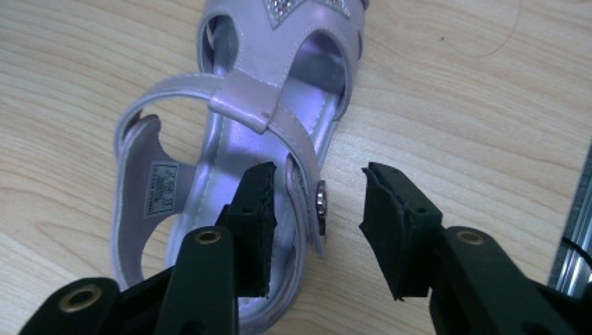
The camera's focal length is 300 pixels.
Query: The point at (342, 243) — depth? Tell me briefly.
Result: About 141 millimetres.
Query: In terms of depth, which comes first from the camera: the point at (256, 78) or the point at (164, 229)? Tell me briefly.
Result: The point at (256, 78), by the look of it.
Query: Compute the depth of the point at (203, 103) in camera coordinates. Tell me briefly.
Result: The camera is 148 millimetres from the point at (203, 103).
Query: Depth comparison between the point at (16, 318) and the point at (561, 52): which is farther? Tell me briefly.
Result: I think the point at (561, 52).
Query: How far away from the viewer does the point at (35, 173) sit? Tell me briefly.
Result: The depth is 142 millimetres.
Query: Measure the straight-line distance from the point at (561, 52) to the point at (164, 229). Tell me briefly.
Result: My estimate is 216 millimetres.
Query: Not the pixel distance, the real one: how far is the point at (16, 318) from the point at (203, 103)? Tell me briefly.
Result: Around 126 millimetres.
